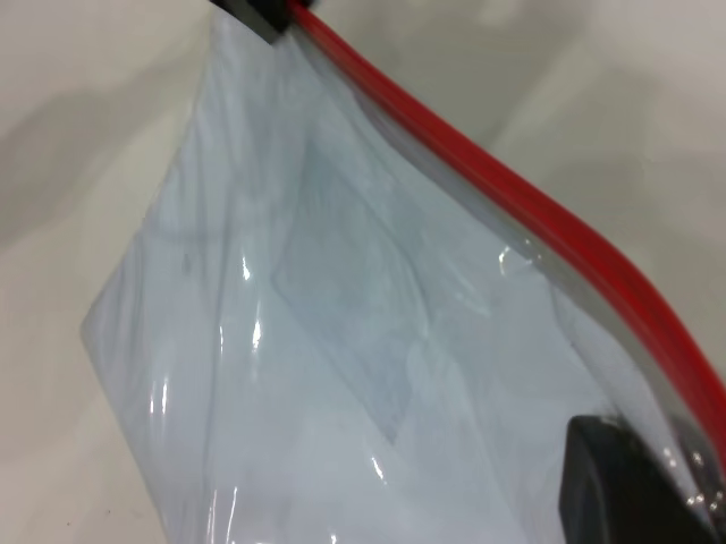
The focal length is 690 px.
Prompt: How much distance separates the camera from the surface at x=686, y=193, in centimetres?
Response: 21

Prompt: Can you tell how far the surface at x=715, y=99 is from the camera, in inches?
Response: 9

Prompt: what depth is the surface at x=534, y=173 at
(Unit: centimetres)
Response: 25

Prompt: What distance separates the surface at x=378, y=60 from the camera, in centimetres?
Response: 31

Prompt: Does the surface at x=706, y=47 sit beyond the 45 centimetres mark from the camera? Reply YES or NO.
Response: NO

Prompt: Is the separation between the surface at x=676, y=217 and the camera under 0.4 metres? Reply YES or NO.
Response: YES

